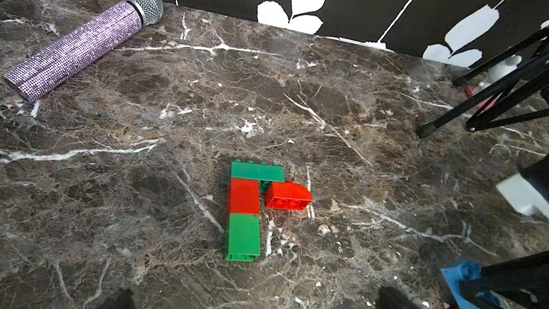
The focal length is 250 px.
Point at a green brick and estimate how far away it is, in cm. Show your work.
Location: (243, 224)
Edges: (225, 237), (259, 237)
Apparent size = 259 - 225 = 34 px
Real size ≈ 3.4 cm
Depth = focal length * real size / apparent size = 250 * 3.4 / 34 = 25.0 cm
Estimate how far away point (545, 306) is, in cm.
19.4
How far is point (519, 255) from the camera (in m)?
0.35
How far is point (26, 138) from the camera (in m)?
0.28
